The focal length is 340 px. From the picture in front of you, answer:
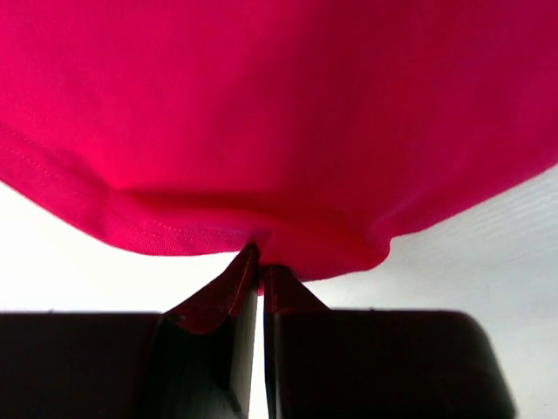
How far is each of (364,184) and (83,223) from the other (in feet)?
0.41

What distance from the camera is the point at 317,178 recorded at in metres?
0.12

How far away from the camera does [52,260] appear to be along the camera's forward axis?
0.21 metres

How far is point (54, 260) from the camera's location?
0.688ft

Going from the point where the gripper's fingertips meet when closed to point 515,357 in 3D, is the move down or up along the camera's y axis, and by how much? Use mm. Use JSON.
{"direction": "down", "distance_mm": 54}

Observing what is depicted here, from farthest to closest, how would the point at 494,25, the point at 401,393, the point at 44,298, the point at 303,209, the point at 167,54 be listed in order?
the point at 44,298, the point at 303,209, the point at 167,54, the point at 494,25, the point at 401,393

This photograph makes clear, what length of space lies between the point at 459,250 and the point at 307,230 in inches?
2.32

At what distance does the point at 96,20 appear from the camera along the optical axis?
100 mm

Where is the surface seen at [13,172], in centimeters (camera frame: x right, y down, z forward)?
(-11.3, -1.8, 14.5)

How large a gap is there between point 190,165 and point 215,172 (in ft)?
0.03

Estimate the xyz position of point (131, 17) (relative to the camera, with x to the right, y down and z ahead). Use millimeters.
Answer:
(-41, -57, 97)

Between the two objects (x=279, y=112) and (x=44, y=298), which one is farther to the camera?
(x=44, y=298)

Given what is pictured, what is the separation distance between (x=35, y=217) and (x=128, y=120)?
103 mm

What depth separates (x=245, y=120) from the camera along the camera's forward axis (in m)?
0.11

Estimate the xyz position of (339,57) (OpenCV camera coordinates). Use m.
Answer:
(0.017, -0.043, 0.092)

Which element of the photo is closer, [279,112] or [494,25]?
[494,25]

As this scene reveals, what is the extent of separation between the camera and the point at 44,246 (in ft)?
0.66

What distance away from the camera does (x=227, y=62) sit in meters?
0.10

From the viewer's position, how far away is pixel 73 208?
15.1cm

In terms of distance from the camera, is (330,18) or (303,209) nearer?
(330,18)

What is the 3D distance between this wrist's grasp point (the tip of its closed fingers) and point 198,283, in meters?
0.06

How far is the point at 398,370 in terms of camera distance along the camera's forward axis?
3.1 cm

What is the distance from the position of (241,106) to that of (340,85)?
0.103 ft

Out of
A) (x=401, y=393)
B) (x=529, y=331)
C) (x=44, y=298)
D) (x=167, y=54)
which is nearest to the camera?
(x=401, y=393)

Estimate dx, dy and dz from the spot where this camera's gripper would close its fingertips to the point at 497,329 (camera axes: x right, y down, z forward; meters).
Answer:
(0.109, 0.036, 0.007)

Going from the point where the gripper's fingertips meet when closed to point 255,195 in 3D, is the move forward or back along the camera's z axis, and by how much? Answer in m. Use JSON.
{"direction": "back", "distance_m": 0.020}
